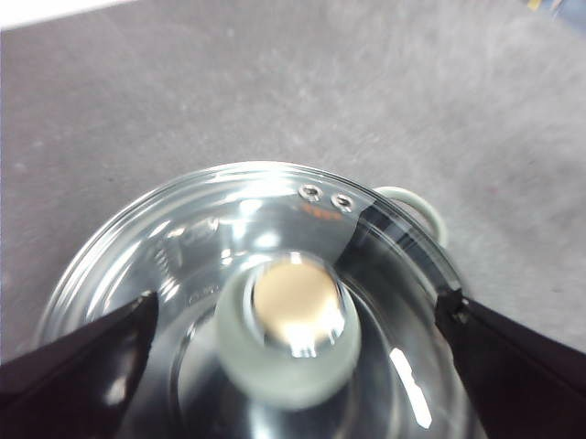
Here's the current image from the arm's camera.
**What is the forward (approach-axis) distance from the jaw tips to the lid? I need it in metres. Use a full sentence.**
The lid lies ahead of the gripper tips, along the gripper axis, by 0.055 m.

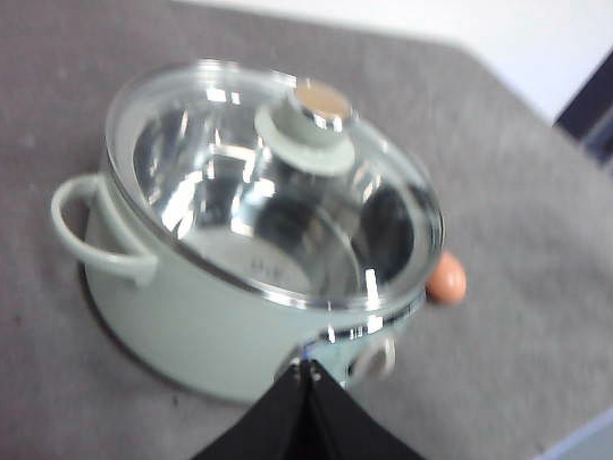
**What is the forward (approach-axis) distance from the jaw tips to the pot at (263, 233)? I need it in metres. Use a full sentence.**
The pot lies ahead of the gripper tips, along the gripper axis, by 0.350 m.

